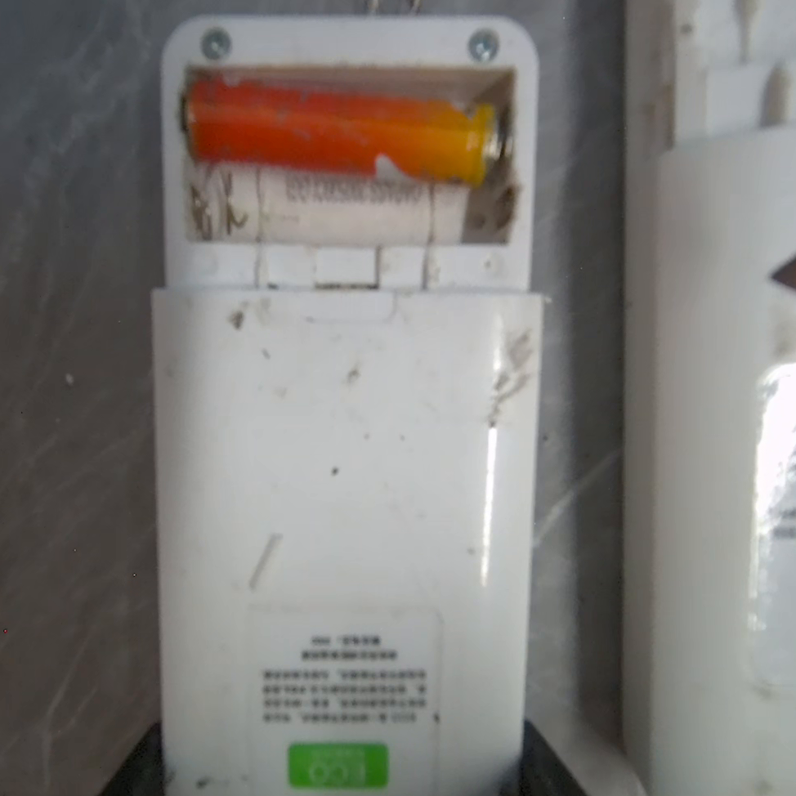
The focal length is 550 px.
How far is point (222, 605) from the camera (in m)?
0.08
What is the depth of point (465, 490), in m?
0.08
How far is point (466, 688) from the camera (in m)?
0.08
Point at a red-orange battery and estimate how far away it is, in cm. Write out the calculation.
Location: (261, 123)
Opposite edges: (182, 115), (505, 145)
Span in pixels = sqrt((505 - 182)^2 + (145 - 115)^2) = 324 px
Physical span ≈ 4.5 cm
Distance from the camera = focal length * physical span / span in pixels = 550 * 4.5 / 324 = 7.6 cm
